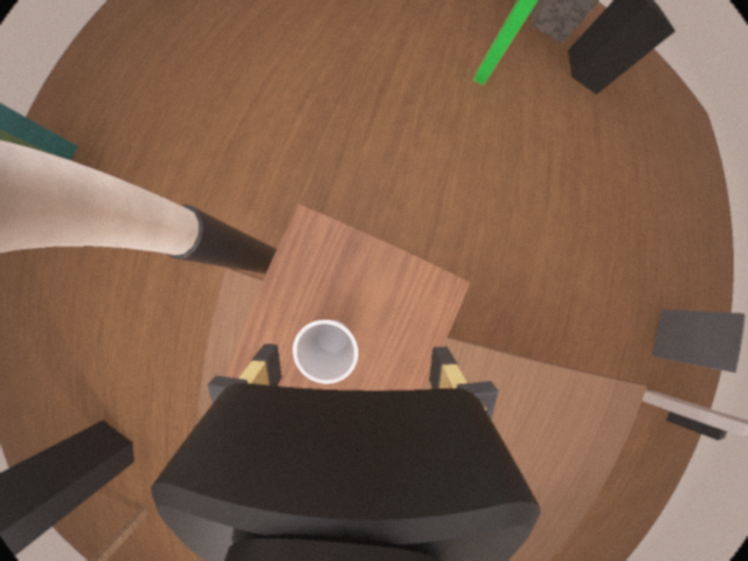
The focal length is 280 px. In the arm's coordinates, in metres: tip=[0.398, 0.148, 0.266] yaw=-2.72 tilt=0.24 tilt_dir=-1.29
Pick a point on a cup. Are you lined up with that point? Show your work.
Cup: at (325, 351)
Spot straight below the gripper: (356, 321)
Error right in the picture ≈ -0.045 m
Error up in the picture ≈ -0.044 m
Picture right, in the arm's axes = (cos(yaw), sin(yaw)) = (cos(-2.72), sin(-2.72)) = (-0.912, -0.409)
Picture up, in the arm's axes = (-sin(yaw), cos(yaw)) = (0.409, -0.912)
Move = error right * picture right + error up * picture up = -0.045 * (-0.912, -0.409) + (-0.044) * (0.409, -0.912) = (0.023, 0.059) m
Target = tip + move = (0.398, 0.148) + (0.023, 0.059) = (0.421, 0.207) m
Length of the move = sqrt(0.023^2 + 0.059^2) = 0.063 m
Lined up (within 0.02 m)? 0.063 >= 0.02, so no
